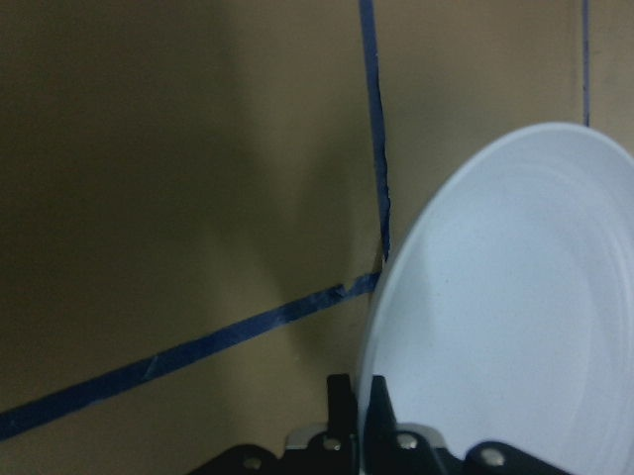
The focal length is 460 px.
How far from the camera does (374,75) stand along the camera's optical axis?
0.247 m

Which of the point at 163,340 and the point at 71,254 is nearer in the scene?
the point at 71,254

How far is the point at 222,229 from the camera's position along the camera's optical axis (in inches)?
7.97

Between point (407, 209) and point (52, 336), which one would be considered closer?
point (52, 336)

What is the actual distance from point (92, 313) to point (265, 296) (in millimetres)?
75

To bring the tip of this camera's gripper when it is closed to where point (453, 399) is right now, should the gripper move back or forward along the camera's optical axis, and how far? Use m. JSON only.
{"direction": "forward", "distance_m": 0.040}

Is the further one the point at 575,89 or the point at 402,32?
the point at 575,89

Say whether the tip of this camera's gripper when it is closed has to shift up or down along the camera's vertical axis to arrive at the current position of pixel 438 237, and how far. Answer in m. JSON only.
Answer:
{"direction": "up", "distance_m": 0.058}

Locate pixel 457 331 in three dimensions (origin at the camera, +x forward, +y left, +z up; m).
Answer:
(0.199, -0.060, -0.040)

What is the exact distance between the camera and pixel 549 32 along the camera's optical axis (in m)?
0.347

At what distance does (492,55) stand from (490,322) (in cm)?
19.2

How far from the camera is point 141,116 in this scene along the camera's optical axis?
0.585ft

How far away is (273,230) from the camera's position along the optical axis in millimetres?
218

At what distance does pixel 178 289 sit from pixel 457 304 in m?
0.119

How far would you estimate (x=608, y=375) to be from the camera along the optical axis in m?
0.245

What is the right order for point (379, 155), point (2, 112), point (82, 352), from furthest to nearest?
point (379, 155) → point (82, 352) → point (2, 112)

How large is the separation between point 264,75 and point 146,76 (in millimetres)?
53

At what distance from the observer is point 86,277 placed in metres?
0.172

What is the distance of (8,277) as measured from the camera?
0.517ft

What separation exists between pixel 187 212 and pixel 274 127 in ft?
0.188

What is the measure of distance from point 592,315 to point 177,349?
0.210m

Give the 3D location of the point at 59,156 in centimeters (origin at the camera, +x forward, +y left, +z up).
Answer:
(16.3, 9.2, 2.9)

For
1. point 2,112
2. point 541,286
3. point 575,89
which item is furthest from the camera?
point 575,89

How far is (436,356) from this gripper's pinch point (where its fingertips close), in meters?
0.050

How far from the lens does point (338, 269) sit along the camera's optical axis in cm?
24.4

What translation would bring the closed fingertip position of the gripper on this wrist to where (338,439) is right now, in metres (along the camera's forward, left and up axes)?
(-0.046, 0.008, 0.008)

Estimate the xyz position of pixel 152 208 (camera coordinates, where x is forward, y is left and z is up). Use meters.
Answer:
(0.184, 0.067, 0.012)
